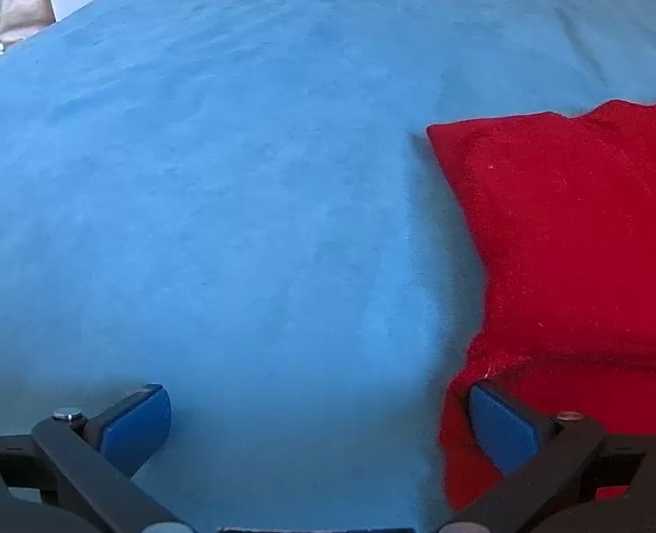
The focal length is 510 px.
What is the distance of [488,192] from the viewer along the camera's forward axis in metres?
0.194

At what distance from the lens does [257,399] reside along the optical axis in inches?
5.57

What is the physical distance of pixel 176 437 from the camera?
133 millimetres

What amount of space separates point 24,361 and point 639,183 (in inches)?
10.59

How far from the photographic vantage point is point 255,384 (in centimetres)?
14.6

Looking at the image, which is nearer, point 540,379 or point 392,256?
point 540,379

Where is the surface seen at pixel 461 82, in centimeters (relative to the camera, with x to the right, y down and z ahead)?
(8.5, -11.7, 29.5)

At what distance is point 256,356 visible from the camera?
153 mm

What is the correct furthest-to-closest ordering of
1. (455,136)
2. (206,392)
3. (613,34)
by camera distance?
(613,34), (455,136), (206,392)

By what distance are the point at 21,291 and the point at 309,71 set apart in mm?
225

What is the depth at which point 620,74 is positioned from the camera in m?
0.315

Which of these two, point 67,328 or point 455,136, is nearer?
point 67,328

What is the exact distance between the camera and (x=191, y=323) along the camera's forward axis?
0.537ft

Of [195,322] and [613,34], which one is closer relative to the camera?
[195,322]

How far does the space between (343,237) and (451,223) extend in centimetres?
4.4

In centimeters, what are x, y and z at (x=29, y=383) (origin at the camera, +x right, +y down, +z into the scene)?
(-10.2, 4.0, 14.6)

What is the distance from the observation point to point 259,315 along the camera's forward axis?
165 millimetres

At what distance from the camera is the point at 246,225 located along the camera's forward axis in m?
0.200

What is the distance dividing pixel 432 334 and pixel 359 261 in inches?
1.61

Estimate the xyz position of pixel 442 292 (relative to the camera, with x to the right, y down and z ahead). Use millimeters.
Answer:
(40, 9, 169)

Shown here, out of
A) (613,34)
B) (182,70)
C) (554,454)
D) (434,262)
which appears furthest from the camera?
(613,34)

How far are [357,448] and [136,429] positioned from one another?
0.059m

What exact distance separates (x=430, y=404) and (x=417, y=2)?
0.433 meters
